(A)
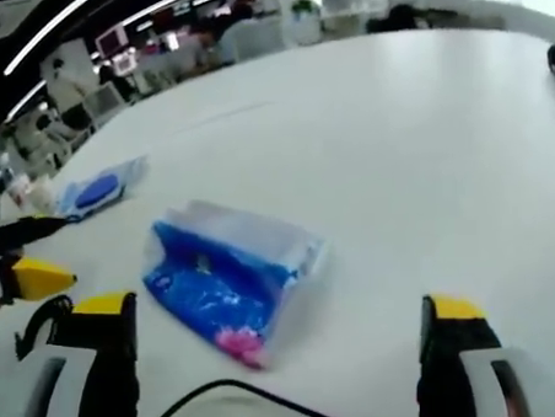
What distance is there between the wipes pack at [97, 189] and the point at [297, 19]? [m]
About 3.30 m
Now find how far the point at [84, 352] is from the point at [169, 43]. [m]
About 3.52 m
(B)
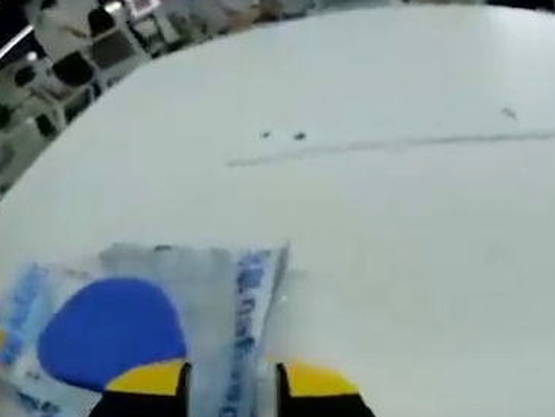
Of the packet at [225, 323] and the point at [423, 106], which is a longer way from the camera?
The point at [423, 106]
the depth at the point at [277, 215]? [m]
About 0.21 m
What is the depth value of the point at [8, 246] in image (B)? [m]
About 0.28 m
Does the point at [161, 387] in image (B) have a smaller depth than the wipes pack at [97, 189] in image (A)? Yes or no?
Yes
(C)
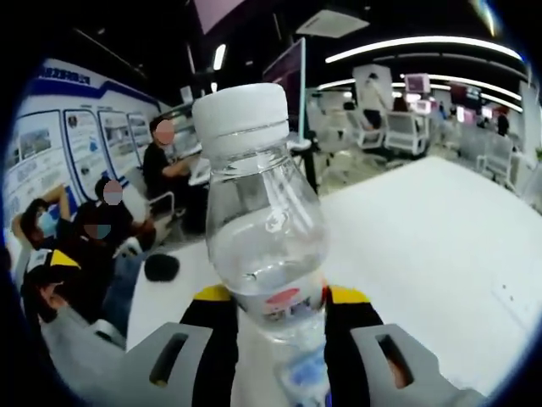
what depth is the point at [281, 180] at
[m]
About 0.06 m
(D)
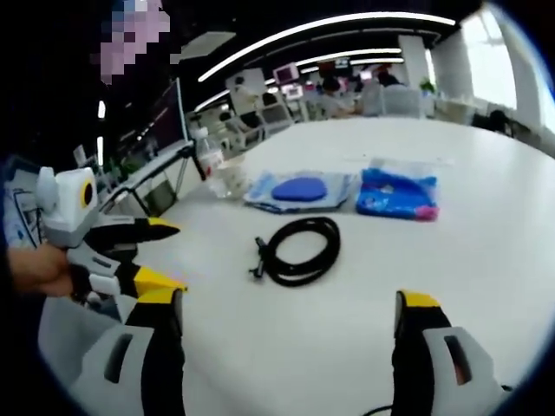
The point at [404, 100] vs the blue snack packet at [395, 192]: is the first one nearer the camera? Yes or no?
No
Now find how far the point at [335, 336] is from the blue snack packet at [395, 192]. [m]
About 0.22 m
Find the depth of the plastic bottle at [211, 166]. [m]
About 0.39 m
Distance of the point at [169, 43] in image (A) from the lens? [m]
About 2.63 m
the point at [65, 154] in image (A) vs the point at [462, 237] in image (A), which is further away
The point at [65, 154] in image (A)
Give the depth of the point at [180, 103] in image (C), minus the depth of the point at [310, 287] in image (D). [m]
3.21 m
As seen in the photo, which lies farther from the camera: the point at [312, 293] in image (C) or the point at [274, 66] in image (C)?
The point at [274, 66] in image (C)
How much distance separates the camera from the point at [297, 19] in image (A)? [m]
About 2.66 m
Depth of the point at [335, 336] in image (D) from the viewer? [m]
About 0.14 m
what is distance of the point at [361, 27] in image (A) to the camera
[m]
About 2.37 m
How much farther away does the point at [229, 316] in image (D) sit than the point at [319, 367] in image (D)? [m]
About 0.06 m
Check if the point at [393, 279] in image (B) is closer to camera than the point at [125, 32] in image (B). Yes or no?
Yes
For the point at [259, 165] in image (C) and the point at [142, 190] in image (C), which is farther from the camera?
The point at [142, 190] in image (C)
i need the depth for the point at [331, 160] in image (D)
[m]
About 0.45 m
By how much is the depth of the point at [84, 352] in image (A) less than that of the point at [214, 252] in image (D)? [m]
0.11 m
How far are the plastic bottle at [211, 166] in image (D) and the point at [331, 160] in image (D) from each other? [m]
About 0.29 m
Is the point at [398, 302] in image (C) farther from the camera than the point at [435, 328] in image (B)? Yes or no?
Yes
